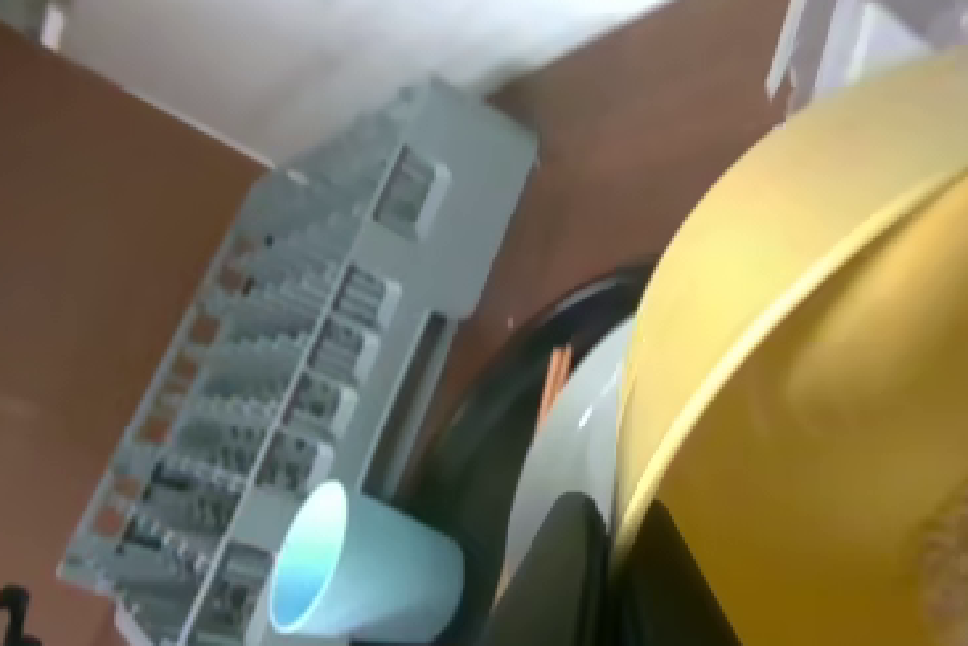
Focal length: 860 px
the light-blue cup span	103 mm
